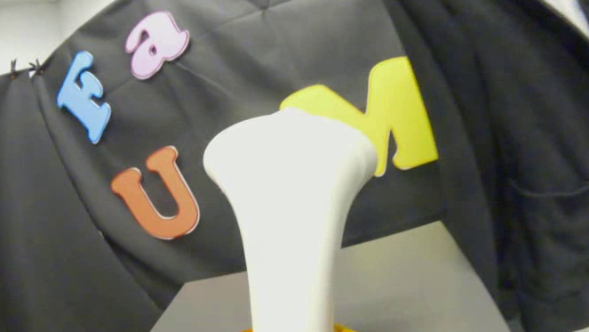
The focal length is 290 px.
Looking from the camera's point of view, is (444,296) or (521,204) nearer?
(521,204)

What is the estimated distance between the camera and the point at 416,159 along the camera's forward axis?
0.644 meters

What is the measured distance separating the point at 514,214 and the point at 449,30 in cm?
22.2

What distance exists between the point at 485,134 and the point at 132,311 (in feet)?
3.606

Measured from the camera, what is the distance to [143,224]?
80.7 centimetres

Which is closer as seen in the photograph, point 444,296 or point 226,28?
point 444,296

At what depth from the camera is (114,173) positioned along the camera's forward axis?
30.38 inches

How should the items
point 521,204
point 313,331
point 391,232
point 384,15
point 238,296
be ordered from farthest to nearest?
point 391,232
point 384,15
point 238,296
point 521,204
point 313,331

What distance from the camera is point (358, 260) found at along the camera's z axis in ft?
1.374

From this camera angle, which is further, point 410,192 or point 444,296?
point 410,192

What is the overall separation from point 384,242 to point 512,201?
0.820 feet

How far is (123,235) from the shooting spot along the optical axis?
0.793 meters

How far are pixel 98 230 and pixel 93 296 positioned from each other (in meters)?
0.259

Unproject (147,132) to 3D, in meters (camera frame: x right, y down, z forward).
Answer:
(-0.410, -0.125, 0.732)

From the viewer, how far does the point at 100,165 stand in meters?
0.767

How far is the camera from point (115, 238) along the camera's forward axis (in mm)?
788

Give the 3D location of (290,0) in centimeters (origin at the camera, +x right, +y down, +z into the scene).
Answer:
(-1.1, -49.3, 61.2)

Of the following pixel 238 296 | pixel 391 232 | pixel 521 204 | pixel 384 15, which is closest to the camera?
pixel 521 204

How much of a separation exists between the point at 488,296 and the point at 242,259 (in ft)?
2.310

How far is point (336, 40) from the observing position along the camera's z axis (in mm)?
624

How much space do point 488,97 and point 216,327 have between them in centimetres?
47.3

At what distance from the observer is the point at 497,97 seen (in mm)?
208

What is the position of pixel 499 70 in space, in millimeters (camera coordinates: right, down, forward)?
(183, -111, 196)
